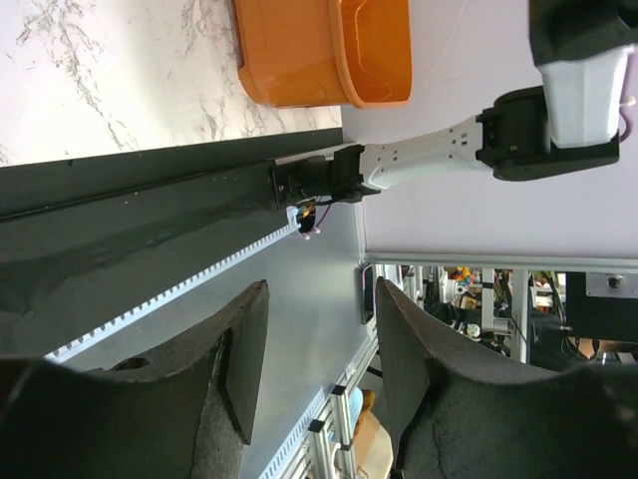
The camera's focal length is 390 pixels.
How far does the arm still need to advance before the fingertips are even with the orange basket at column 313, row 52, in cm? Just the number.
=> 40.1
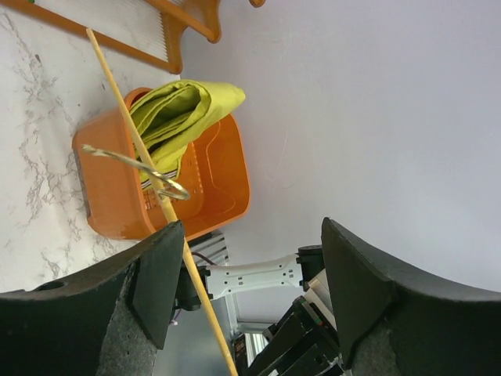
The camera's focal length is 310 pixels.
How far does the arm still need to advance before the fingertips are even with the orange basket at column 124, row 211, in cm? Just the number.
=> 20.8
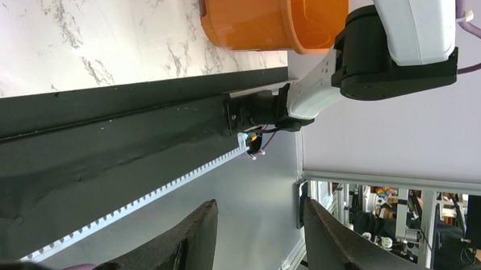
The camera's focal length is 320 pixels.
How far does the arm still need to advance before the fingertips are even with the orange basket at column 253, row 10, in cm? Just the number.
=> 39.7
